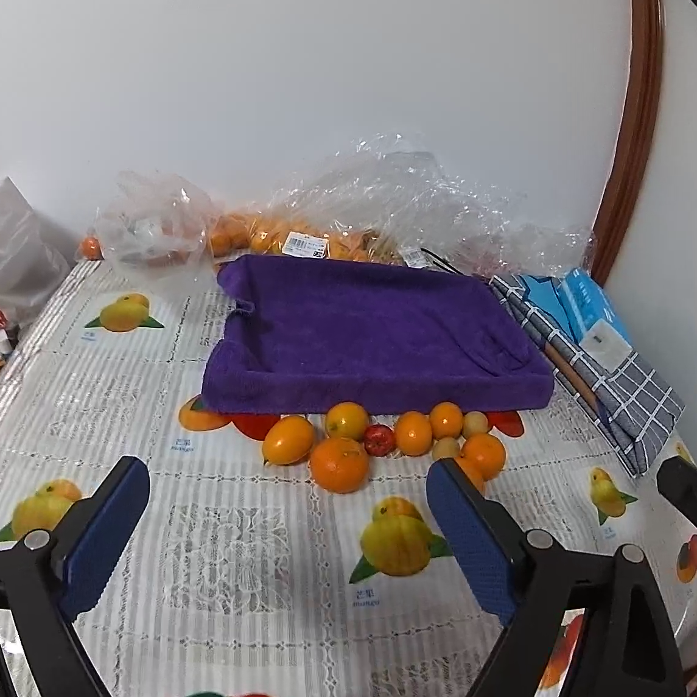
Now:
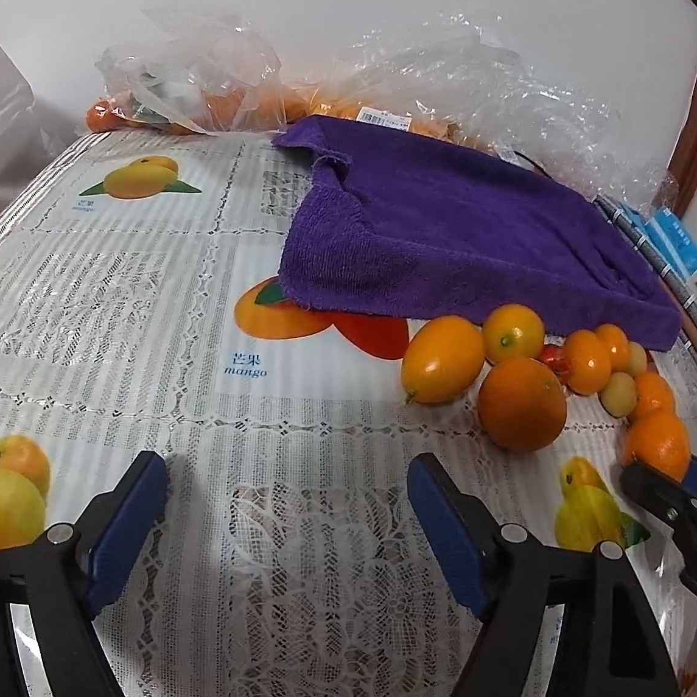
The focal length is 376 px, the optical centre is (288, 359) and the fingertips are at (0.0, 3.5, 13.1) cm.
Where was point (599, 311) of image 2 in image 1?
[437, 393]
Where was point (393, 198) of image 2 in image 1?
[294, 322]
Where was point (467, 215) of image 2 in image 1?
[354, 325]
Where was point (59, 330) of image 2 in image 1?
[82, 424]
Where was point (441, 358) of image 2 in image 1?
[285, 440]
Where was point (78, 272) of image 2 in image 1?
[89, 387]
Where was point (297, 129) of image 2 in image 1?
[228, 273]
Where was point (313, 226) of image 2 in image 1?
[217, 367]
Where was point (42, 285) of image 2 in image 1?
[68, 394]
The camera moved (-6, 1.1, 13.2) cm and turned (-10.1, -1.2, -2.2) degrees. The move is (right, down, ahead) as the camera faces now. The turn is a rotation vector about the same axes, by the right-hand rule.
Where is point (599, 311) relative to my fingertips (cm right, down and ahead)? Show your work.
Match in image 1: (437, 393)
Lens distortion: too large to triangulate
Estimated depth: about 17.3 cm
Right of the camera: about 19.5 cm
Down from the camera: about -2.9 cm
From the fingertips = (right, down, depth) - fingertips = (19.5, -2.9, 17.3) - (0.0, 3.5, 13.1) = (19.5, -6.4, 4.2) cm
Between the fingers? no
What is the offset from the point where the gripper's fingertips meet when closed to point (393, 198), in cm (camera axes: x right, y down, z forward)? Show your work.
Match in image 1: (294, 322)
Lens distortion: too large to triangulate
Estimated depth: about 25.5 cm
Right of the camera: about 7.9 cm
Down from the camera: about -12.1 cm
From the fingertips = (right, down, depth) - fingertips = (7.9, -12.1, 25.5) - (0.0, 3.5, 13.1) = (7.9, -15.6, 12.4) cm
Between the fingers? no
